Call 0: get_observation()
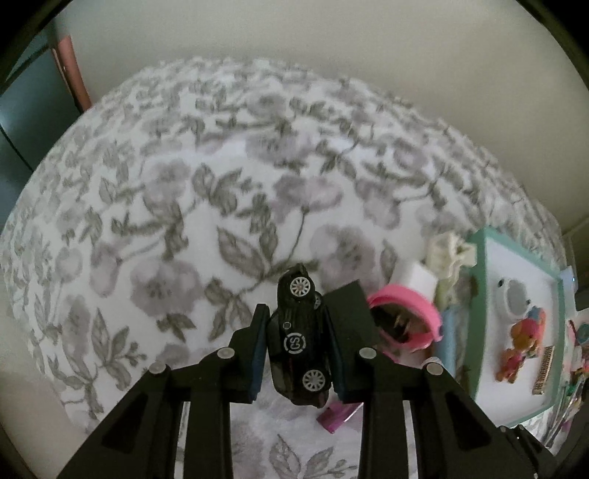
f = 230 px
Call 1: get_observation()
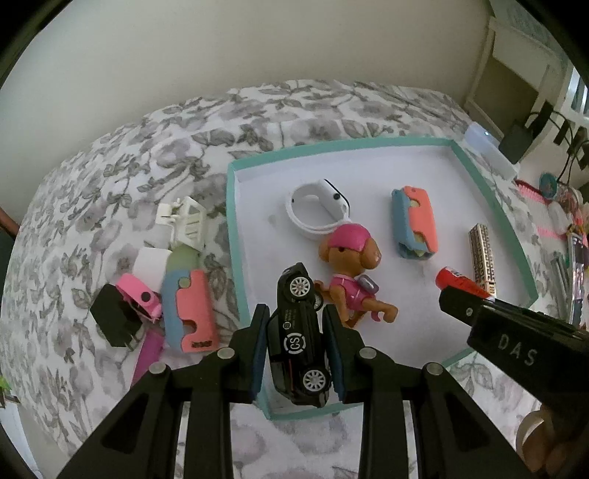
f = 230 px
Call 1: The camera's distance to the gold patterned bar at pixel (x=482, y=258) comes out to 16.5 centimeters.
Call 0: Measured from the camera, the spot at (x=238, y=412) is 14.4 centimeters away.
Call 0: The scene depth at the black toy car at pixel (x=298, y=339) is 9.6 centimeters.
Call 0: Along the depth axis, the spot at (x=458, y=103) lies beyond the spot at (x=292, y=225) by 8.5 centimeters.
